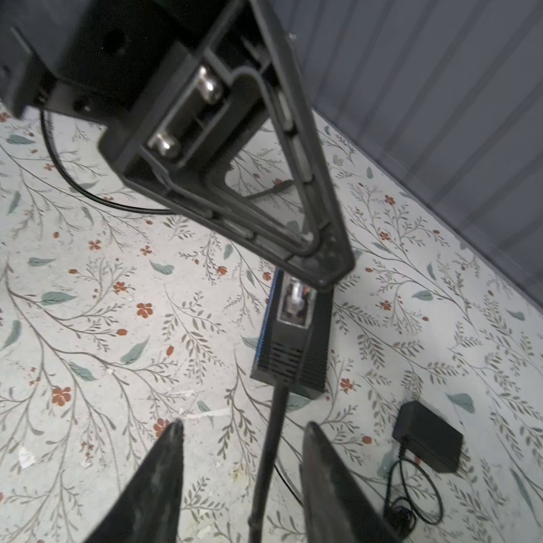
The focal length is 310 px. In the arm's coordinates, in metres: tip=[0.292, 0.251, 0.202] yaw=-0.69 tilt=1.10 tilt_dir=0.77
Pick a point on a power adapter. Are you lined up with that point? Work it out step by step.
Power adapter: at (424, 432)
Where the gripper would land if lowered straight down: (193, 474)
Error right in the picture ≈ 0.202 m
Error up in the picture ≈ 0.028 m
Picture right, in the arm's axes = (cos(yaw), sin(yaw)) = (cos(-0.69), sin(-0.69)) = (0.771, -0.637)
Picture up, in the arm's axes = (-sin(yaw), cos(yaw)) = (0.637, 0.771)
Move = error right × picture right + error up × picture up = 0.202 × (0.771, -0.637) + 0.028 × (0.637, 0.771) = (0.174, -0.107) m
Target = tip + move = (0.292, 0.251) + (0.174, -0.107) = (0.466, 0.144) m
Distance to move = √(0.174² + (-0.107)²) = 0.204 m
Lined up (within 0.02 m)? 0.204 ≥ 0.02, so no
